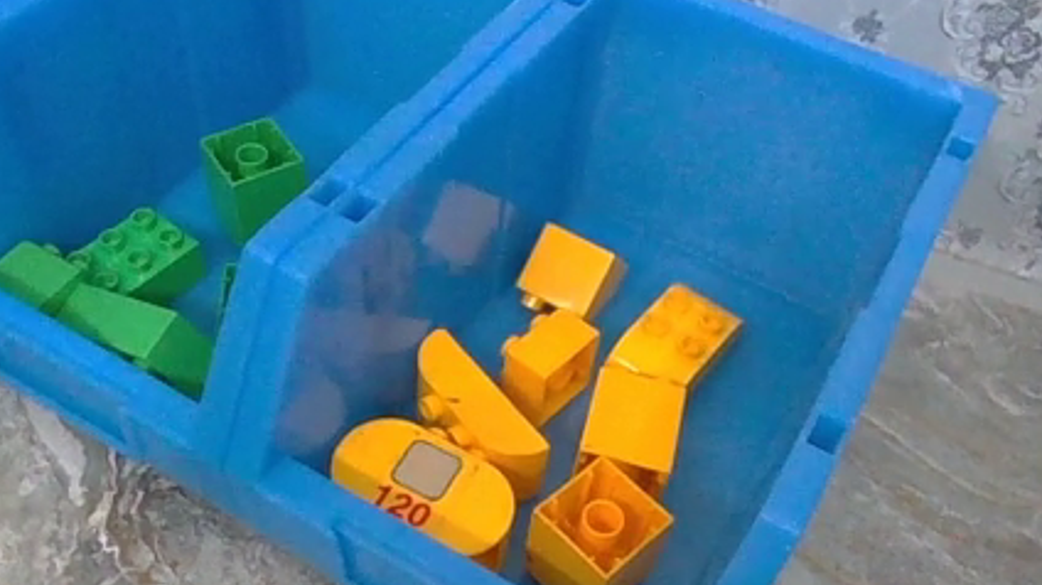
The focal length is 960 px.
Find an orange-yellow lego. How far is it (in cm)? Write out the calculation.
Pixel: (399, 465)
Endpoints: (347, 435), (510, 526)
Apparent size = √((510 − 347)² + (526 − 435)²) = 187 px
Actual size ≈ 6.3 cm
Distance from the camera = focal length × actual size / apparent size = 960 × 6.3 / 187 = 32.3 cm
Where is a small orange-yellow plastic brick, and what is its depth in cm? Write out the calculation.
Pixel: (681, 335)
Endpoints: (644, 314), (705, 367)
Apparent size = √((705 − 644)² + (367 − 314)²) = 81 px
Actual size ≈ 3.2 cm
Distance from the camera = focal length × actual size / apparent size = 960 × 3.2 / 81 = 37.9 cm
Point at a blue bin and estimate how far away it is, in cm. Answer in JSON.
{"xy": [20, 35], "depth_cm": 31.8}
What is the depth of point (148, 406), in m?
0.30
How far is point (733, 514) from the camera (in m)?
0.35
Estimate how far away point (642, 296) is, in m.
0.41
